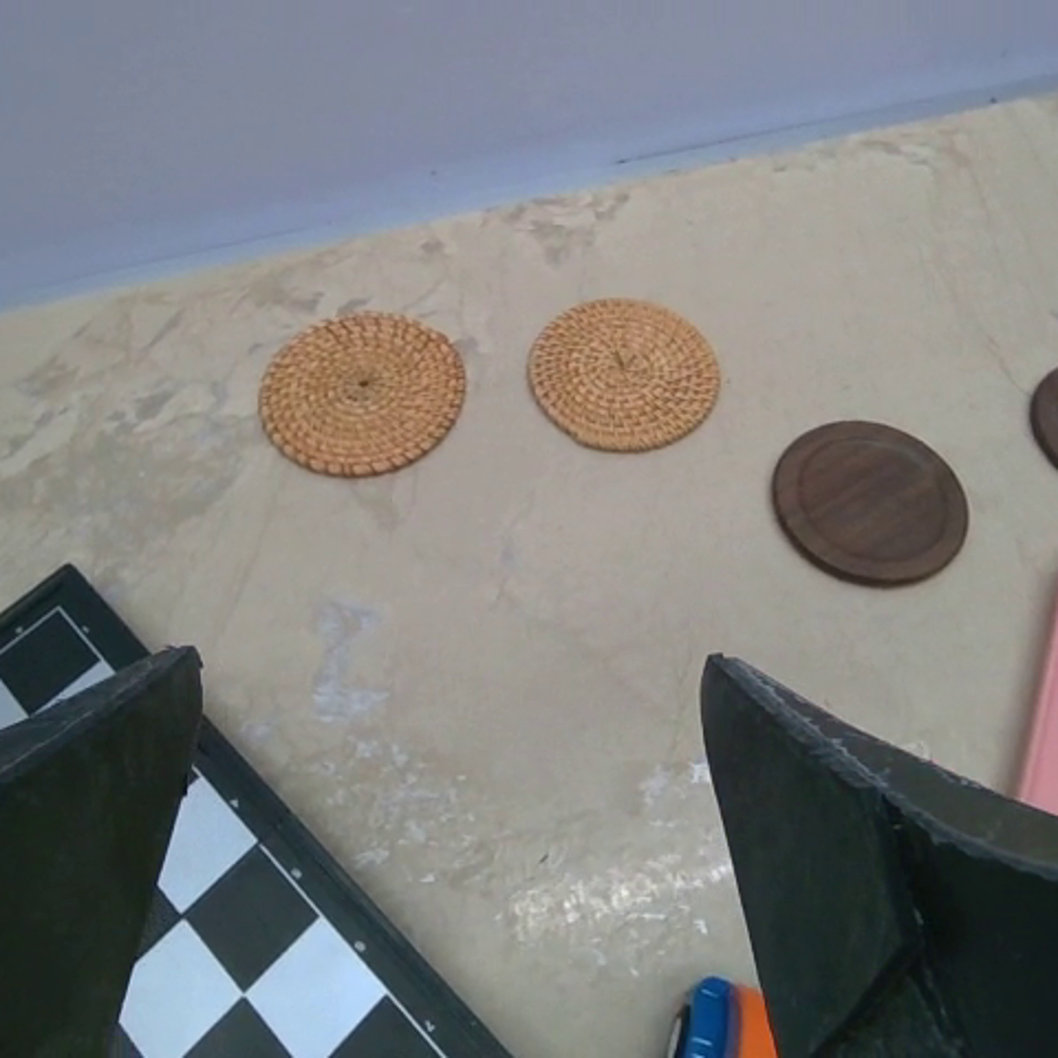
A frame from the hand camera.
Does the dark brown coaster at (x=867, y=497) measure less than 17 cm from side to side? Yes
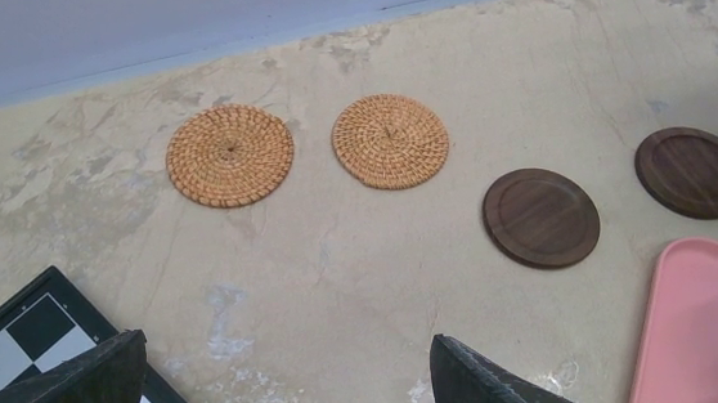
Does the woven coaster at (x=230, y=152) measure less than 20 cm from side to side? Yes
